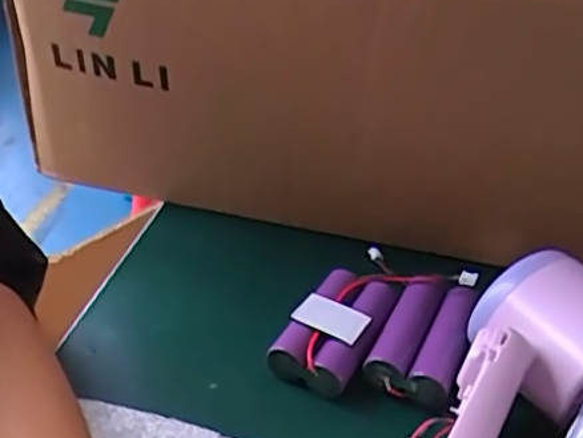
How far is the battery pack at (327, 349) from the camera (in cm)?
34.0
